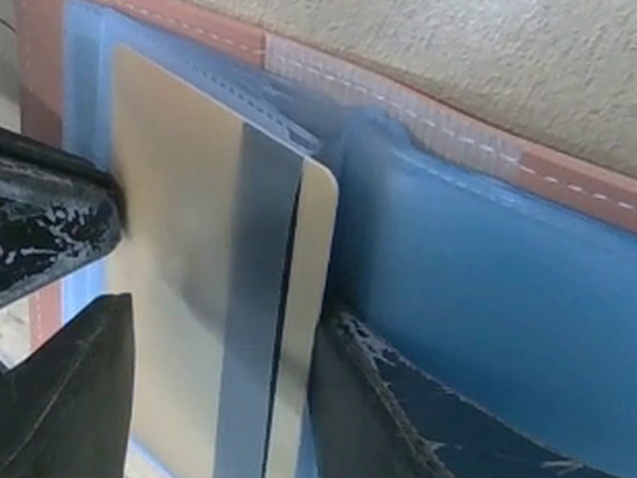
Q1. For this image, is the yellowish-gold credit card @ [194, 213] less than 29 cm away from the camera? True or false?
A1. true

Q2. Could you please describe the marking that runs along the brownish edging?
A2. A pale dashed line, like stitching

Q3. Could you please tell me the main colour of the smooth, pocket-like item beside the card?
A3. Blue

Q4. Quick sanity check: the spot at pixel [376, 283] more than 30 cm out from the camera? True or false?
A4. false

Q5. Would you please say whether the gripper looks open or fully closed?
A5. The gripper is at least partly open, as its dark fingers are apart.

Q6. Less than 21 cm from the camera: is that where the spot at pixel [576, 285] is? True or false?
A6. true

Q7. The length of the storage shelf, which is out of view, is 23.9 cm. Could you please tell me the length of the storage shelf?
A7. The storage shelf is 23.9 cm long.

